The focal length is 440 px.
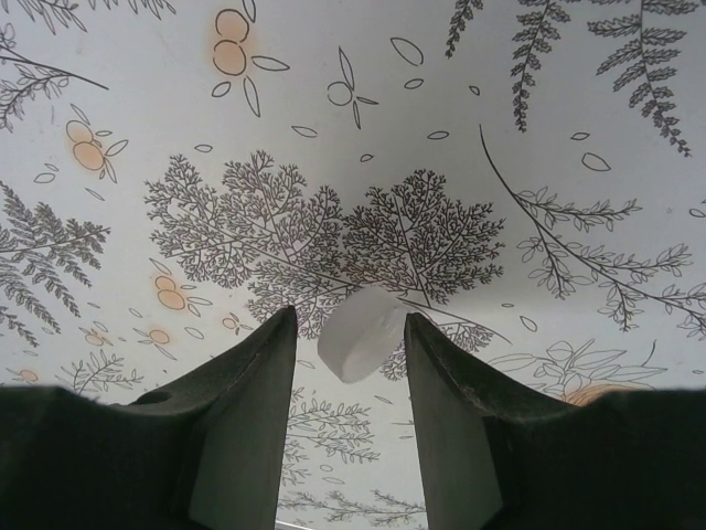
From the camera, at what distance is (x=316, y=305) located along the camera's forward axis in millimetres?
162

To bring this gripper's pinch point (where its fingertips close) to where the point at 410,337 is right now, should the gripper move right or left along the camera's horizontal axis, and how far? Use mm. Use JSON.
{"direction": "right", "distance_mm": 18}

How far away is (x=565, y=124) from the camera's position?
11.4cm

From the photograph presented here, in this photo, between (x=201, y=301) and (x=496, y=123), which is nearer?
(x=496, y=123)

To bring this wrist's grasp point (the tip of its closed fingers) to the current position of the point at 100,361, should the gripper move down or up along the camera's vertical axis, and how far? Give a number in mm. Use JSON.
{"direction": "down", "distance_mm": 27}

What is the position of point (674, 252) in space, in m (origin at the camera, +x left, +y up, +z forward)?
(-0.096, 0.003, 0.129)

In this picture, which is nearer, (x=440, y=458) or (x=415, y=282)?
(x=440, y=458)

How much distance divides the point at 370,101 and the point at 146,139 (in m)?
0.072

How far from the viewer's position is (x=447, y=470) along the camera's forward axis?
0.080 metres

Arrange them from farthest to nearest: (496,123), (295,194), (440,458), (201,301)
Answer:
1. (201,301)
2. (295,194)
3. (496,123)
4. (440,458)

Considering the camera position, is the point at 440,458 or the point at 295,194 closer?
the point at 440,458

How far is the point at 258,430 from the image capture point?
89mm

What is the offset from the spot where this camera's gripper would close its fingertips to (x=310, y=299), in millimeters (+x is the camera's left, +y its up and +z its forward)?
(15, 6, 11)

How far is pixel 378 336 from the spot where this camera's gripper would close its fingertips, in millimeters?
14

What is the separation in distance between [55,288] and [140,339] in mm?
39

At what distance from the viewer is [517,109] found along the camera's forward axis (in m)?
0.114

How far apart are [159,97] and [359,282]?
8.5cm

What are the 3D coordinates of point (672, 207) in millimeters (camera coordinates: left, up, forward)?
(-90, 16, 122)

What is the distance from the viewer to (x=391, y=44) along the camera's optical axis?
110 millimetres

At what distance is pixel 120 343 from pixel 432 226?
0.147 m

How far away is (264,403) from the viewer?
9.4 centimetres

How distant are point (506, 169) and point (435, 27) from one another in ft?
0.140

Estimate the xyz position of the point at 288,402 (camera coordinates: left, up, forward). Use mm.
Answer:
(20, -41, 127)

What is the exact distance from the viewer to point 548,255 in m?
0.136

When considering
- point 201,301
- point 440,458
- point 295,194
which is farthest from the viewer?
point 201,301

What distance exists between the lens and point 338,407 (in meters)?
0.193

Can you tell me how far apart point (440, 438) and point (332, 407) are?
0.116 metres
